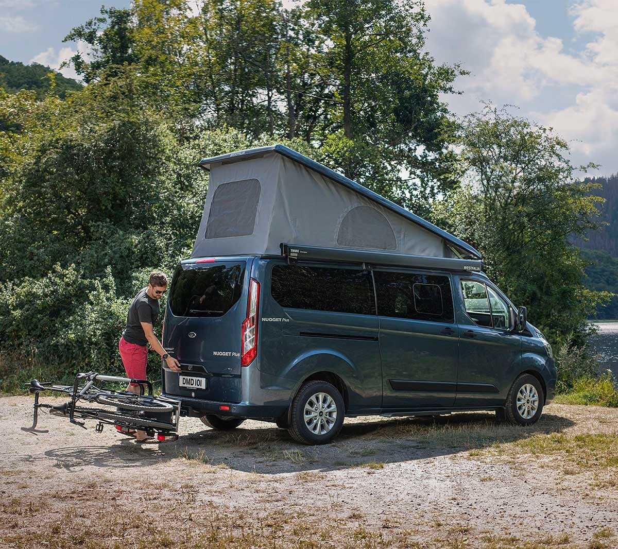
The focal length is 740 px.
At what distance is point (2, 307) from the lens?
1493 centimetres

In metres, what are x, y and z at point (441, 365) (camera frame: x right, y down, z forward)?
(1.64, 1.12, 9.19)

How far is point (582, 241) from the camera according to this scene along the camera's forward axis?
26.5 metres

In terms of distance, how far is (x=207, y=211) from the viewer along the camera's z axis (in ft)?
30.0

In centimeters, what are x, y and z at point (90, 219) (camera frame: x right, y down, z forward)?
(-510, -129, 1736)

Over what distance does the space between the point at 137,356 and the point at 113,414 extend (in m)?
1.11

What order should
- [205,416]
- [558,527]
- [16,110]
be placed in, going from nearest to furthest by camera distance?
1. [558,527]
2. [205,416]
3. [16,110]

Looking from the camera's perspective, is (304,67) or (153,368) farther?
(304,67)

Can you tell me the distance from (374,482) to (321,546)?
193cm

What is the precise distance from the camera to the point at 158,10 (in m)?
32.4

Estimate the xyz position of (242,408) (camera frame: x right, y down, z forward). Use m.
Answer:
(-0.68, 1.37, 7.59)

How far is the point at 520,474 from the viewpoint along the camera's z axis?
22.0 ft

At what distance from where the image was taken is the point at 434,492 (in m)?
6.05

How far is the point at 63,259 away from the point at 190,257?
8.57 metres

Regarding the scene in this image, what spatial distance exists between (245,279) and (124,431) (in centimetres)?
216

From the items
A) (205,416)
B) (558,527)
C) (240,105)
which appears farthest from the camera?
(240,105)

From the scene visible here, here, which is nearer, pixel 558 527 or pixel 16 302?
pixel 558 527

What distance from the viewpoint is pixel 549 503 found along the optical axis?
5617 millimetres

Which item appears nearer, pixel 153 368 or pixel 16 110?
pixel 153 368

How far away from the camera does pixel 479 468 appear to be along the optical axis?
6984 mm

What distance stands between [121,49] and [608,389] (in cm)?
2898

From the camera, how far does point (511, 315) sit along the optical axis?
32.8 ft

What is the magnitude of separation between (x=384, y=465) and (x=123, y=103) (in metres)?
14.2
